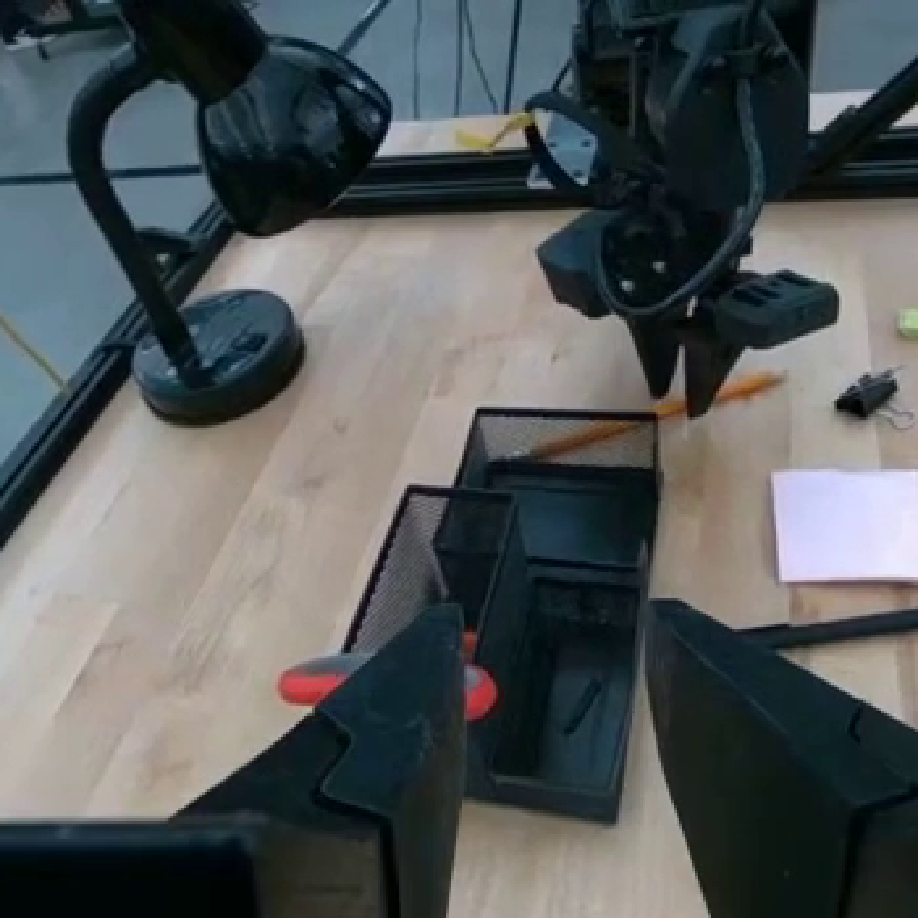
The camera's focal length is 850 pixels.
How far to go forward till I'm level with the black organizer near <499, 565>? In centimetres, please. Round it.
24 cm
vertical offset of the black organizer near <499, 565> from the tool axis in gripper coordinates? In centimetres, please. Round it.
down 10 cm
